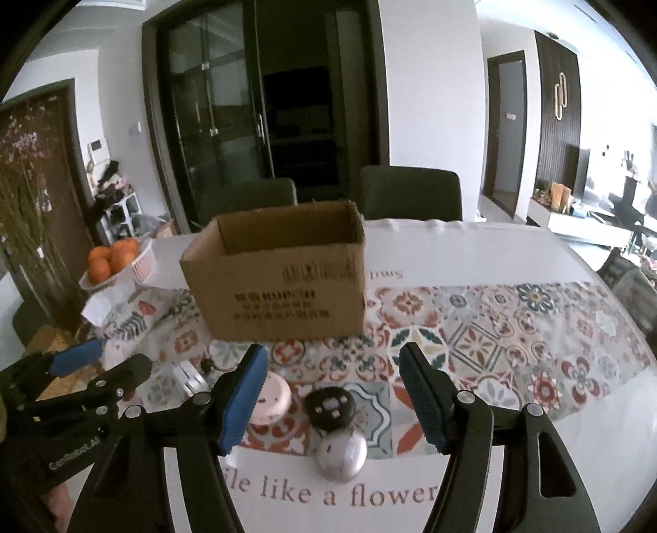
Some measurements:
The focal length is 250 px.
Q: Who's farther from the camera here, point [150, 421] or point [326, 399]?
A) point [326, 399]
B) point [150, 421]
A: A) point [326, 399]
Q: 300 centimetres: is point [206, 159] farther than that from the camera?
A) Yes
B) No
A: B) No
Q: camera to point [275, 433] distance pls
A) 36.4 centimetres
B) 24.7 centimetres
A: B) 24.7 centimetres
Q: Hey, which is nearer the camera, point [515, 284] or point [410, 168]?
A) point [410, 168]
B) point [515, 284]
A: B) point [515, 284]
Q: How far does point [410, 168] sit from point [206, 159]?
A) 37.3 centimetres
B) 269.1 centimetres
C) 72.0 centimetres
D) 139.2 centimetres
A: D) 139.2 centimetres
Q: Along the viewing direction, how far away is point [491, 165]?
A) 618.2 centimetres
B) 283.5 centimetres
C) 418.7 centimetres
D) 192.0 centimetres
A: B) 283.5 centimetres
